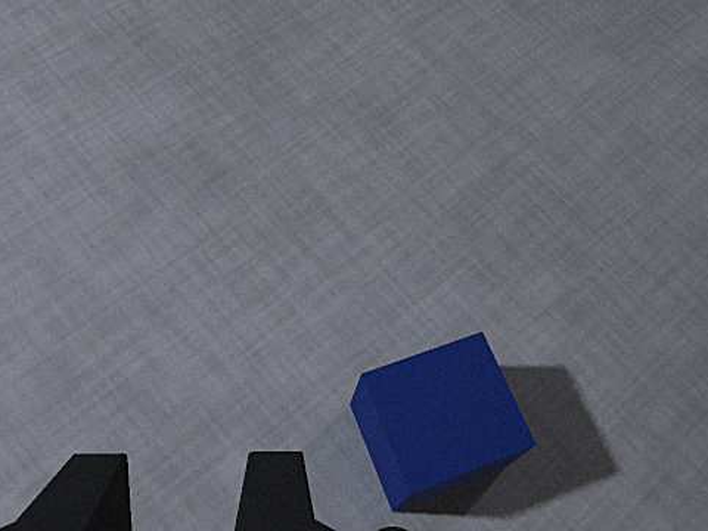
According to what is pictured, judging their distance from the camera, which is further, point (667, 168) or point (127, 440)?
point (667, 168)

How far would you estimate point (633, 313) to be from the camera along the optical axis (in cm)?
25.3

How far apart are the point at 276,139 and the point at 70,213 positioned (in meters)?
0.07

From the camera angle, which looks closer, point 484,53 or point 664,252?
point 664,252

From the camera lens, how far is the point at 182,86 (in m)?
0.27

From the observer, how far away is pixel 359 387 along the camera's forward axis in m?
0.21

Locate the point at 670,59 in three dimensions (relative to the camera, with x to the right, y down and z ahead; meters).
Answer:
(0.112, -0.073, 0.297)

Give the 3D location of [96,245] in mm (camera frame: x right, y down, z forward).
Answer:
(-76, -6, 243)

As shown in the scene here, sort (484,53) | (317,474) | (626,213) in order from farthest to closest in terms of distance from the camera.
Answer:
(484,53) > (626,213) > (317,474)

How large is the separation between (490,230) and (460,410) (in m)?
0.07

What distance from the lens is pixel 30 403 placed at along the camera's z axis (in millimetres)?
222

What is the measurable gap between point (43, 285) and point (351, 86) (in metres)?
0.12

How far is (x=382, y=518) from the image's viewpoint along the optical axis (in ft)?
0.72

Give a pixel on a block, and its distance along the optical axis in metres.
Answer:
(438, 421), 0.203 metres

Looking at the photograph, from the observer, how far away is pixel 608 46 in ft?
0.97

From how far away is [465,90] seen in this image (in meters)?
0.28

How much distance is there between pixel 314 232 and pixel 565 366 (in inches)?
3.30

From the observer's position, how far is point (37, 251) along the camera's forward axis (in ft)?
0.79
